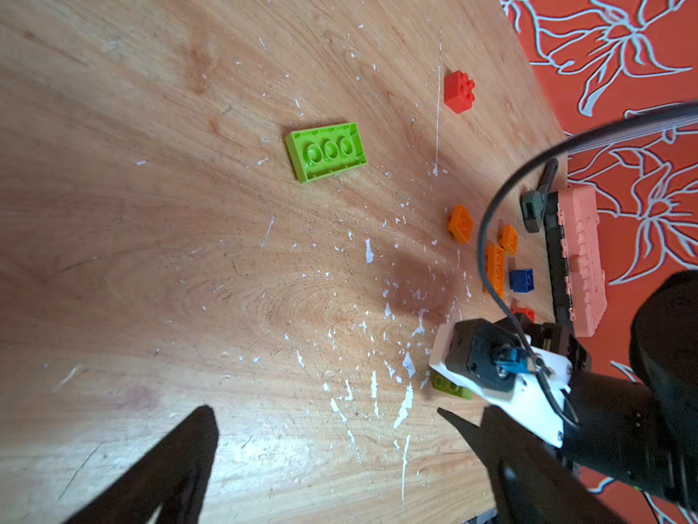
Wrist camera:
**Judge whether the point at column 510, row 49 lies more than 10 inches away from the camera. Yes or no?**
yes

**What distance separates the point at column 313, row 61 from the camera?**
22.0 centimeters

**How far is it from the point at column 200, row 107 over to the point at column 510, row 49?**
56.1 centimeters

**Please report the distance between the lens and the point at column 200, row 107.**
16.5 centimeters

